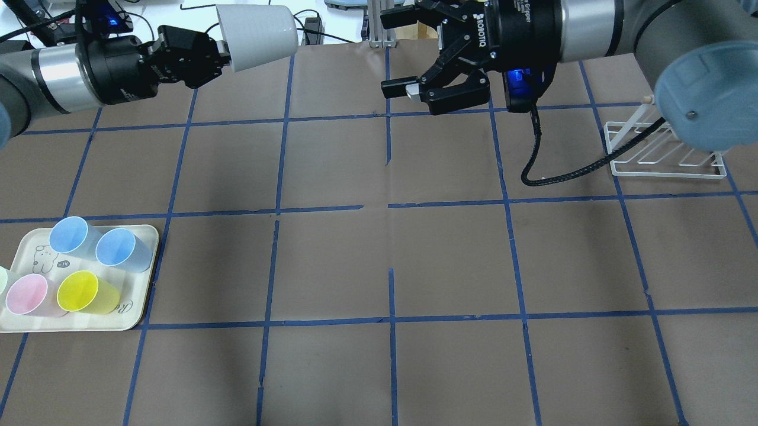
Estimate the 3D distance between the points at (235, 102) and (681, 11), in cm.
93.3
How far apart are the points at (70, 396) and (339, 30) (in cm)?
108.5
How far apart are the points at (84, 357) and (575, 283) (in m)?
0.95
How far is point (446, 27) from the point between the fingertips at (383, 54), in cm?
6.9
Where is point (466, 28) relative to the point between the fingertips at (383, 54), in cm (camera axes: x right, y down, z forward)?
8.2, -1.5, -2.9
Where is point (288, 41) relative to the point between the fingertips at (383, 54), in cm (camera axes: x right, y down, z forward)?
-11.5, -4.0, 6.5
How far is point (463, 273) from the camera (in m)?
0.81
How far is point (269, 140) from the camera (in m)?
0.97
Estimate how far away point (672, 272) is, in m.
0.80
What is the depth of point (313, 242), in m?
0.86
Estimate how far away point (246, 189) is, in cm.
92.2
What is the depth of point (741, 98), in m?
0.28
